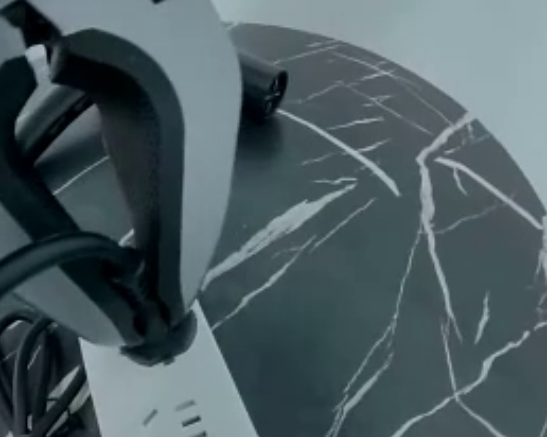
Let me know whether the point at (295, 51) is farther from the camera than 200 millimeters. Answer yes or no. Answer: Yes
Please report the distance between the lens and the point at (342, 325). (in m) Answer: I'd estimate 0.160 meters.
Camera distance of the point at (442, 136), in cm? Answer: The depth is 29.7 centimeters.
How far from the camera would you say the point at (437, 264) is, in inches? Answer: The depth is 7.7 inches.
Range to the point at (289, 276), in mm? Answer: Close to 178 millimeters.
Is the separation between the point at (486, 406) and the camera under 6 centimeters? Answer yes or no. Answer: No
